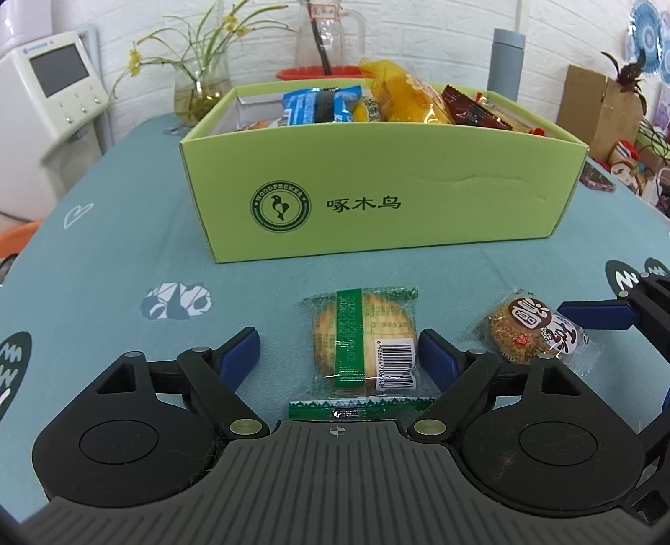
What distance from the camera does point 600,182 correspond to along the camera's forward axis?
0.32 metres

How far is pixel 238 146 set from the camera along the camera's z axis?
0.499 feet

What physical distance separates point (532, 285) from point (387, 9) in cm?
61.3

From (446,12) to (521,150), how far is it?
0.58 meters

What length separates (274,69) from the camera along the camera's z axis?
544 mm

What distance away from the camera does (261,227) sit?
0.623 ft

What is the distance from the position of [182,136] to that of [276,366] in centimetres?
43.1

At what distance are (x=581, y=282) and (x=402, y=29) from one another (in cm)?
60.5

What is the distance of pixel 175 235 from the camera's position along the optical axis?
23.0 cm

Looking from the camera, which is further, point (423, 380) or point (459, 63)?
point (459, 63)

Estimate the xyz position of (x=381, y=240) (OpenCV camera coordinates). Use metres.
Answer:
(0.027, -0.015, 0.210)

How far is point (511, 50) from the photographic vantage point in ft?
1.23

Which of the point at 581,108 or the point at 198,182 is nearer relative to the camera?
the point at 198,182

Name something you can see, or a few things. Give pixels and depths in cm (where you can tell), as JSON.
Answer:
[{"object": "white appliance", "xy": [50, 84]}, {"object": "green-striped cracker packet", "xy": [364, 342], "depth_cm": 14.1}, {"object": "cardboard box", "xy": [599, 109]}, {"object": "glass jug", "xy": [324, 37]}, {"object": "light green box", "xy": [377, 201], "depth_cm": 18.8}, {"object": "cake", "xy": [532, 330], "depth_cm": 13.5}]

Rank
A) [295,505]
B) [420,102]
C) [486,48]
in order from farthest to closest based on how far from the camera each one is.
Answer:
[486,48], [420,102], [295,505]

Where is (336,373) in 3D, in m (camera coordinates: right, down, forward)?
(-0.002, 0.050, 0.135)

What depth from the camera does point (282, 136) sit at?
152 millimetres

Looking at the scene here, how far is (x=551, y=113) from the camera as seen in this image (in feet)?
2.22
